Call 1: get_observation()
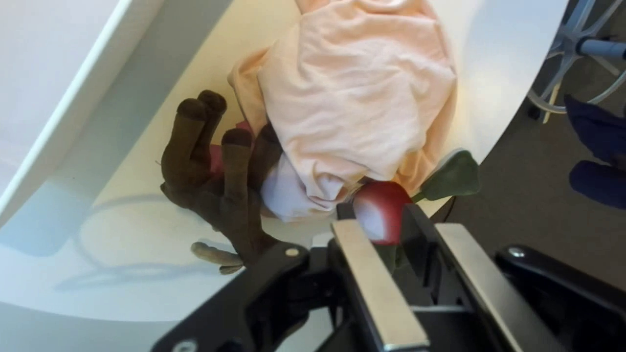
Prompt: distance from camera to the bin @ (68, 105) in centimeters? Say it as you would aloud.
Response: Twenty-three centimetres

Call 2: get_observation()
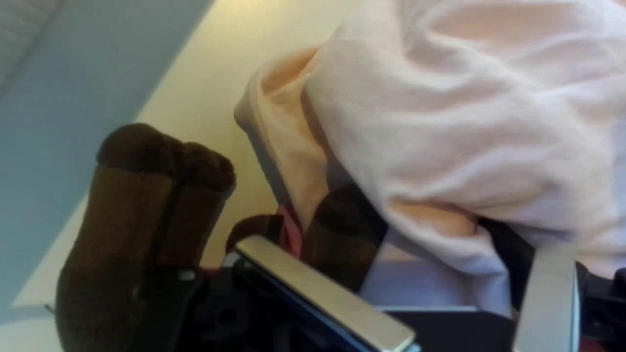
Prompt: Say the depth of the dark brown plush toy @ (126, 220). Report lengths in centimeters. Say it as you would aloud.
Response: Eleven centimetres

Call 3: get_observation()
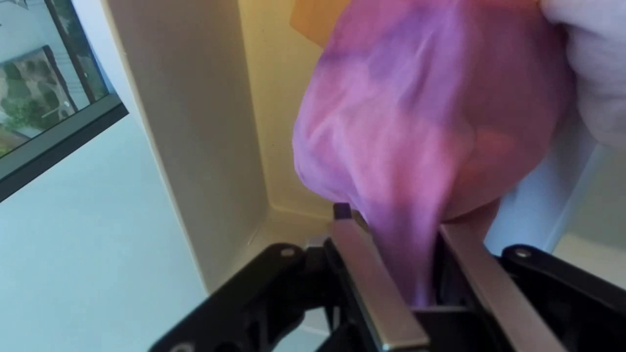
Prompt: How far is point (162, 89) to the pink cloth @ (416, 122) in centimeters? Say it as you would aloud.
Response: Twenty-two centimetres

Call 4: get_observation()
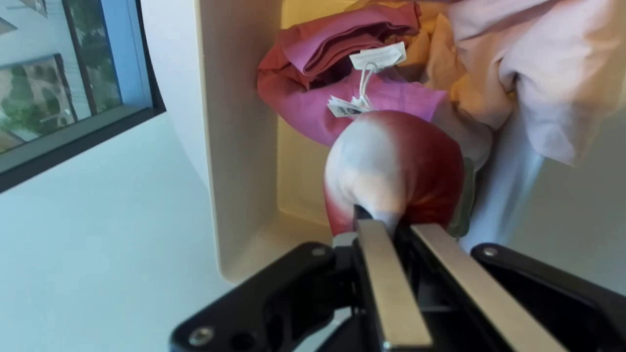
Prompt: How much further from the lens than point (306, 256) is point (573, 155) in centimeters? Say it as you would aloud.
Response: Fourteen centimetres

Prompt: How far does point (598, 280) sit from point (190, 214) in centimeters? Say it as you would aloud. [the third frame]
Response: Thirty-three centimetres

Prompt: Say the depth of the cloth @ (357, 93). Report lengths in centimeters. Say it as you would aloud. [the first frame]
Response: Thirty-three centimetres

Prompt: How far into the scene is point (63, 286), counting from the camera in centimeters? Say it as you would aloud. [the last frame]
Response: Eighty-eight centimetres

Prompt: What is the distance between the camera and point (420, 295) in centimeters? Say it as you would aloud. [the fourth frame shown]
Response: Thirteen centimetres

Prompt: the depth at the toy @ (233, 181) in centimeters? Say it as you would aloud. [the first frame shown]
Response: Thirty-three centimetres

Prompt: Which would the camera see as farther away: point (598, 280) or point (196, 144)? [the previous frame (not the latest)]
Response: Point (196, 144)

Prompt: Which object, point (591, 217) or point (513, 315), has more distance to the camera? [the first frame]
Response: Point (591, 217)

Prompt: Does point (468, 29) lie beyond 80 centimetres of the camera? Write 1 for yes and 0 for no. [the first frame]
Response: 0

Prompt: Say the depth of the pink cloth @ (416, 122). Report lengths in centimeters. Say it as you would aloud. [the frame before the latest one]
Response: Thirteen centimetres

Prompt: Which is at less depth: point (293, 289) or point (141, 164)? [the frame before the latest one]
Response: Point (293, 289)

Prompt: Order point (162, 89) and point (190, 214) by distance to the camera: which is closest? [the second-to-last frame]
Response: Point (162, 89)

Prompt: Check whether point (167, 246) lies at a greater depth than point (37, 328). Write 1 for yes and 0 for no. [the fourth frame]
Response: 1

